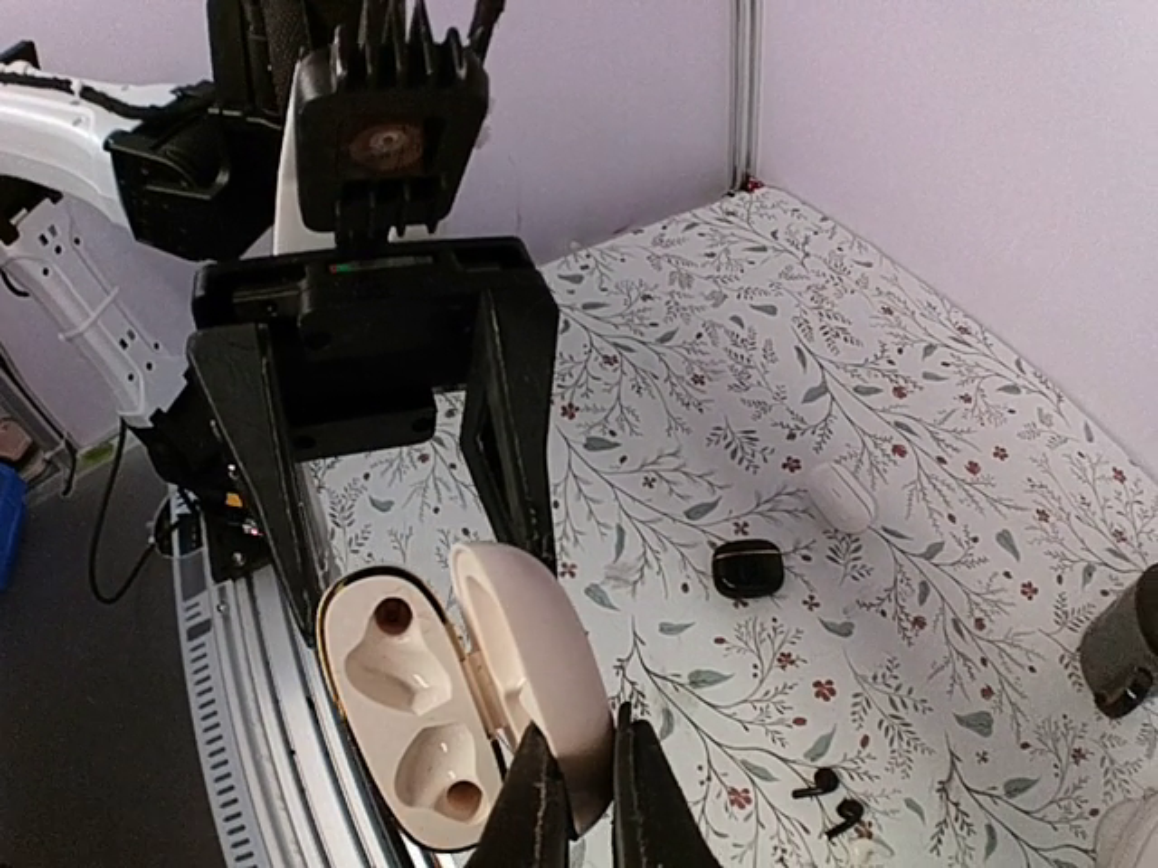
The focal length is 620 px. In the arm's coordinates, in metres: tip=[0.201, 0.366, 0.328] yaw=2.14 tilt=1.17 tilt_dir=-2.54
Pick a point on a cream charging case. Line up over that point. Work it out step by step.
Cream charging case: pixel (427, 706)
Where the gripper would land: (589, 746)
Offset right in the picture ≈ -0.025 m
Offset up in the picture ≈ 0.005 m
Picture right, in the arm's axes = (cos(yaw), sin(yaw)) = (cos(2.14), sin(2.14)) = (-0.539, 0.842)
Picture up, in the arm's axes = (-sin(yaw), cos(yaw)) = (-0.842, -0.539)
Move = offset right · picture right + offset up · picture up = -0.025 · (-0.539, 0.842) + 0.005 · (-0.842, -0.539) = (0.009, -0.024) m
Goal = tip + move = (0.201, 0.366) + (0.009, -0.024) = (0.210, 0.342) m
Distance to move = √(0.009² + (-0.024)²) = 0.026 m
Already lined up (within 0.02 m)? 0.026 ≥ 0.02, so no
